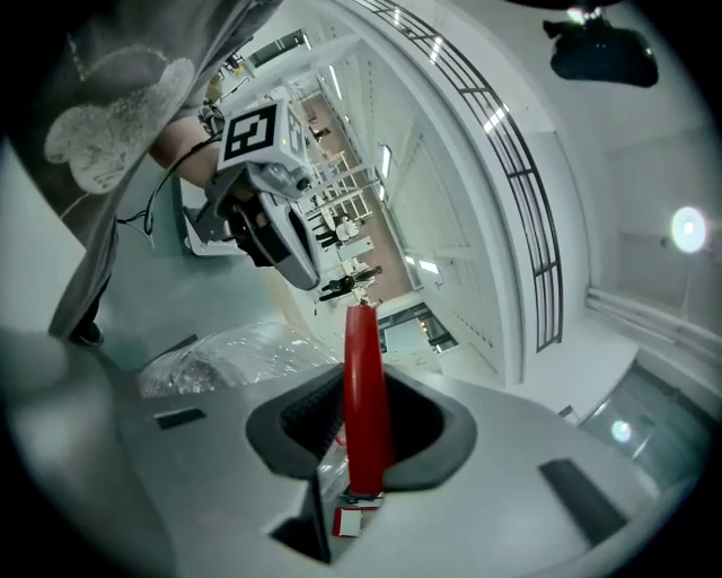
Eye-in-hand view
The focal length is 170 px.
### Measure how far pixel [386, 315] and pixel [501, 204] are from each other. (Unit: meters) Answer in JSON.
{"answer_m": 5.11}

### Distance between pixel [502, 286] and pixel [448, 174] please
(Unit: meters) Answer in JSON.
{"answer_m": 1.33}

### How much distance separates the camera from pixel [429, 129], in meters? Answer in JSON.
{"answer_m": 1.37}

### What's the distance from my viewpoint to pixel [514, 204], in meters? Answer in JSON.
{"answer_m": 1.27}

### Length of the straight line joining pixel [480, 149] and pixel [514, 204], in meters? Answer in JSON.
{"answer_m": 0.64}

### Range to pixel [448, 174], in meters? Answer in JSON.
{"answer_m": 1.53}

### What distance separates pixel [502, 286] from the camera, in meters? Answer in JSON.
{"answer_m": 1.54}

